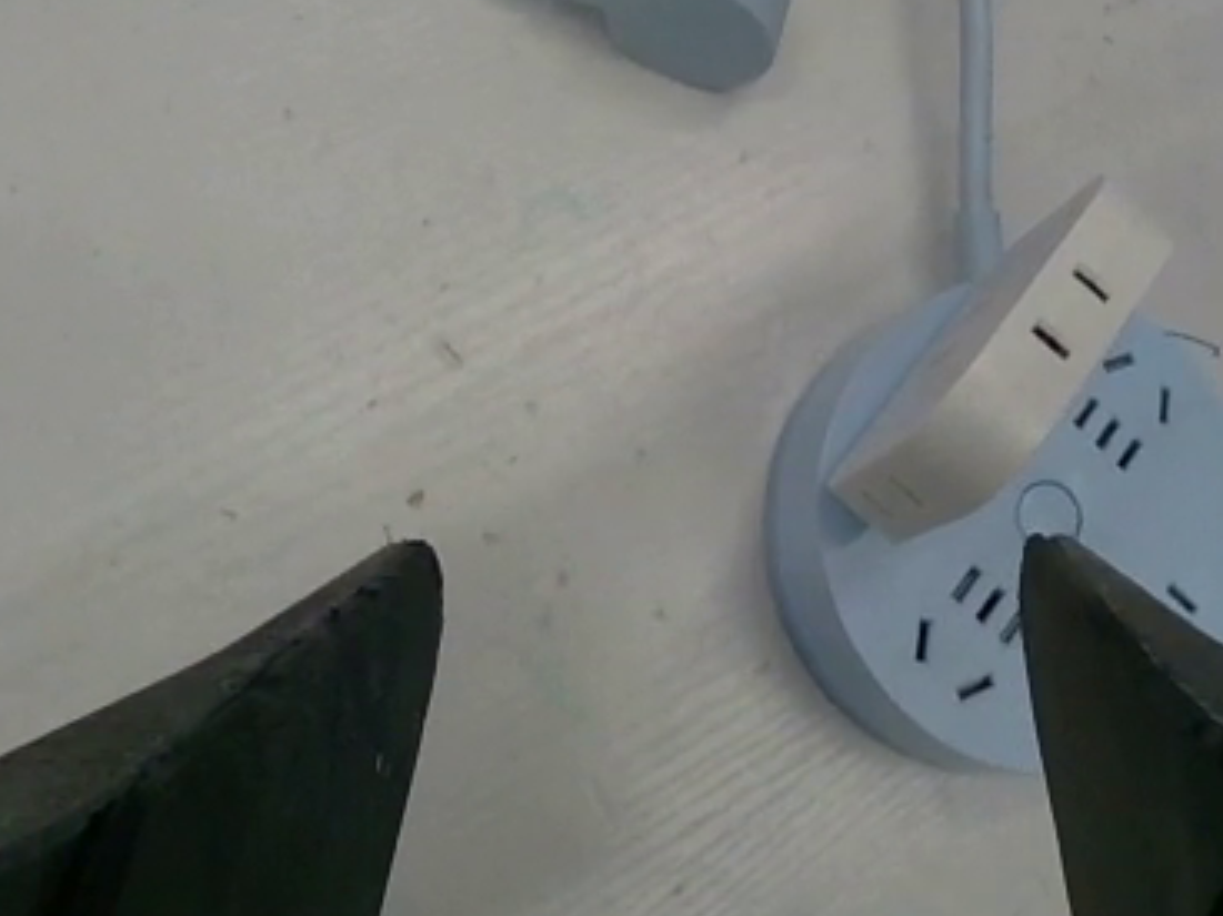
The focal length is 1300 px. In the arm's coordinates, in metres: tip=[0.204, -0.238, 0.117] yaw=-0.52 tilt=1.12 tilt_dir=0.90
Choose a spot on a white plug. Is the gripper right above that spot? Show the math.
White plug: at (1031, 331)
Where the gripper would land: (583, 608)
Offset right in the image ≈ 0.054 m
Offset up in the image ≈ 0.038 m
Image right, in the arm's axes = (cos(yaw), sin(yaw)) = (cos(-0.52), sin(-0.52)) = (0.868, -0.497)
Image up, in the arm's axes = (-sin(yaw), cos(yaw)) = (0.497, 0.868)
Move = offset right · image right + offset up · image up = 0.054 · (0.868, -0.497) + 0.038 · (0.497, 0.868) = (0.066, 0.006) m
Target = tip + move = (0.204, -0.238) + (0.066, 0.006) = (0.270, -0.232) m
Length of the move = √(0.066² + 0.006²) = 0.066 m
Lined up (within 0.02 m)? 0.066 ≥ 0.02, so no
